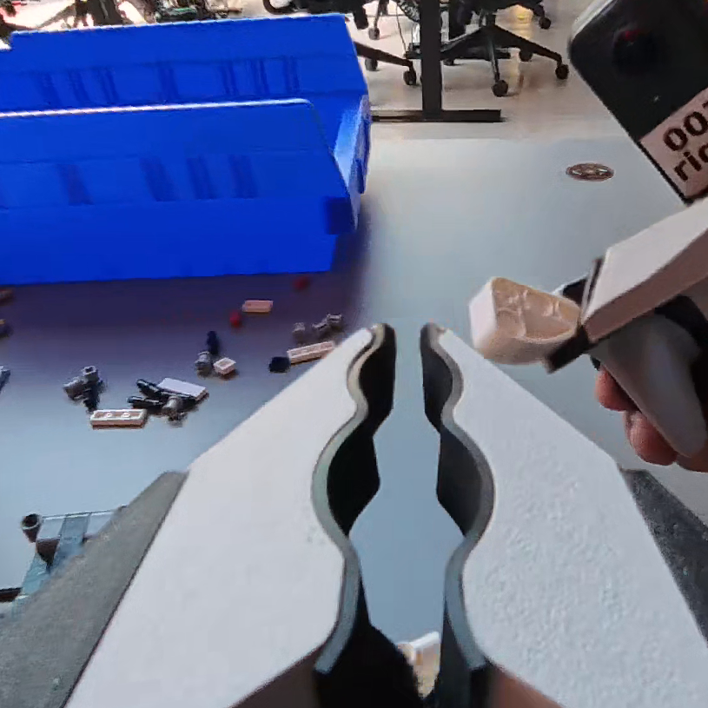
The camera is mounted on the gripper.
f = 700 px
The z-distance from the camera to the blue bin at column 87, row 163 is 0.396 m.
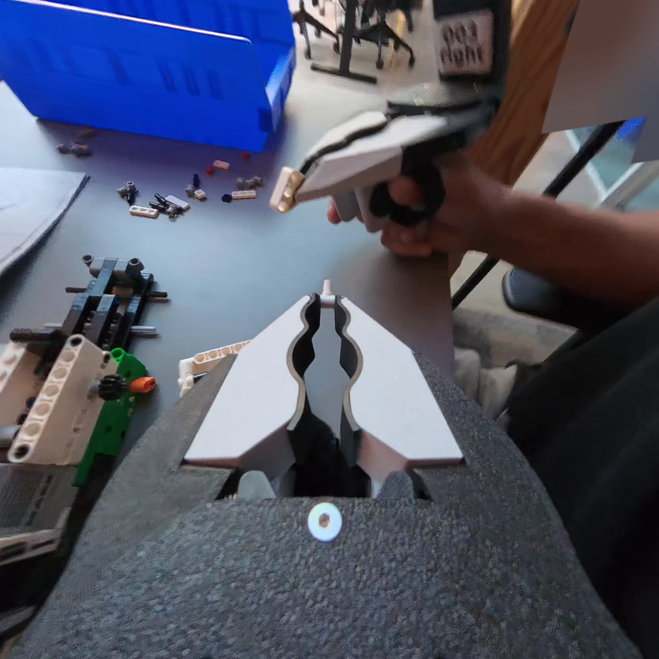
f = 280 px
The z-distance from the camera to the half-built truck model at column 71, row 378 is 0.125 m.
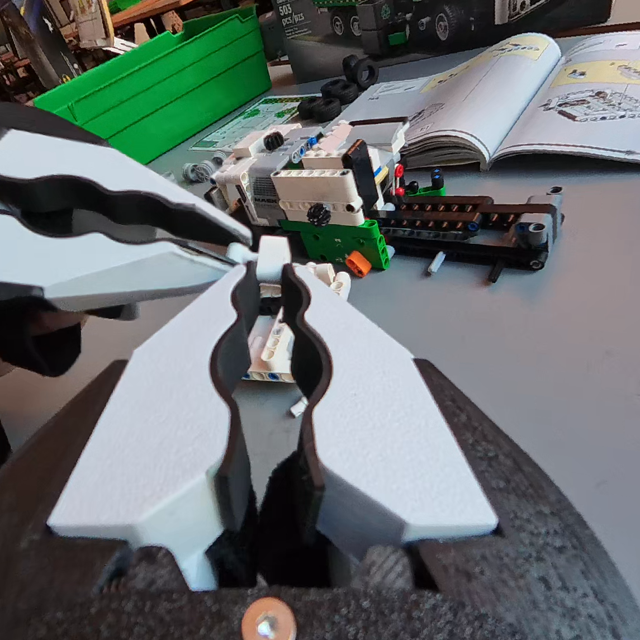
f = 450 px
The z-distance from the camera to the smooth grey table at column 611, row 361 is 0.194 m.
